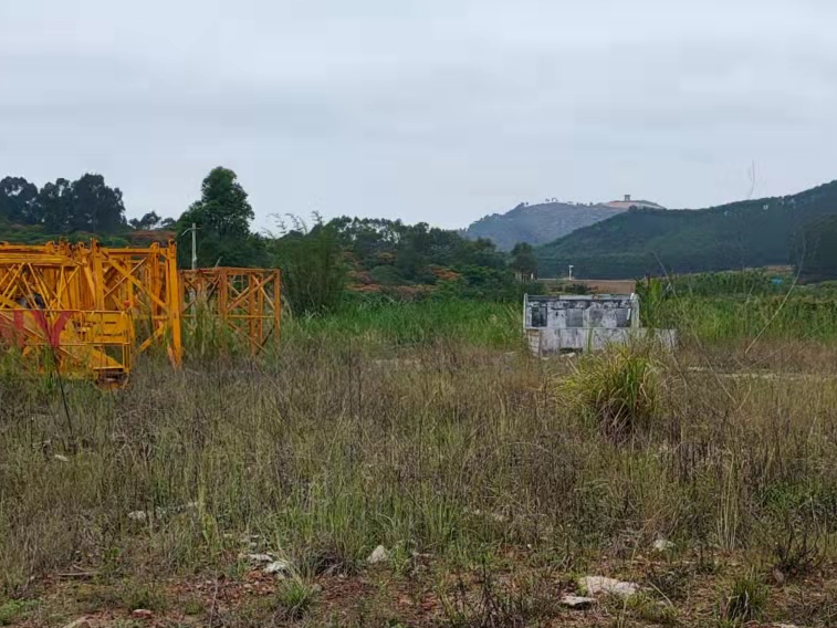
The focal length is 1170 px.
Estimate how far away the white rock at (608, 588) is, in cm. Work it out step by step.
Edges: (578, 584), (638, 590)
Physical size ≈ 28.3 cm
Size in pixels = √((638 − 578)² + (590 − 584)²) = 60 px
Depth = focal length × physical size / size in pixels = 1170 × 28.3 / 60 = 551.9 cm
